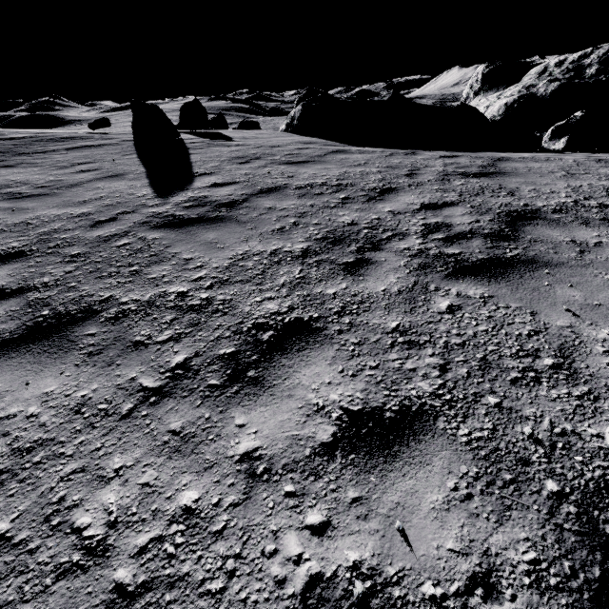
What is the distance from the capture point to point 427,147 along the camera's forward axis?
12367mm

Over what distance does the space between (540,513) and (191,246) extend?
405 cm

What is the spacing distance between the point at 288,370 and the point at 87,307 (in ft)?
7.28

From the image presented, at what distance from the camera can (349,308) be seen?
2789mm

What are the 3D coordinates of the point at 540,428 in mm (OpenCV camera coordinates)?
(1382, 726, 1780)

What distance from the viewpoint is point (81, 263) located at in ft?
12.4

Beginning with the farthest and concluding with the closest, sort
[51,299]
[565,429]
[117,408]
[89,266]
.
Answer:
1. [89,266]
2. [51,299]
3. [117,408]
4. [565,429]

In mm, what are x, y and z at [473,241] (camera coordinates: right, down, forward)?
(2092, -784, 3771)

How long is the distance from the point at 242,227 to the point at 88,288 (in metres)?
2.06

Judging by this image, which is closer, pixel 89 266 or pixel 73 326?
pixel 73 326

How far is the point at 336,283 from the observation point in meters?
3.15

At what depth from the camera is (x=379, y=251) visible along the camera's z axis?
3666 mm

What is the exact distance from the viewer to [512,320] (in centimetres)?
256

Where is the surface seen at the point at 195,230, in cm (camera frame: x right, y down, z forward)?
(-158, -107, 442)

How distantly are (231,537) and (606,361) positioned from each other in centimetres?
268

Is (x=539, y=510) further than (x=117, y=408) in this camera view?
No

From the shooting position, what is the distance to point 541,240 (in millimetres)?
3703

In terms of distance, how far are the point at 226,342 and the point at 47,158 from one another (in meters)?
10.8

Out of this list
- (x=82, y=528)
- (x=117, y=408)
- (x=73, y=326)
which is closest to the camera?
(x=82, y=528)

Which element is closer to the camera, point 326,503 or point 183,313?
point 326,503

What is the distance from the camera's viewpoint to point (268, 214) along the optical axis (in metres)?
4.81

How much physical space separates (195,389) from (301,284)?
1.49 metres

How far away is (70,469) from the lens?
5.64ft
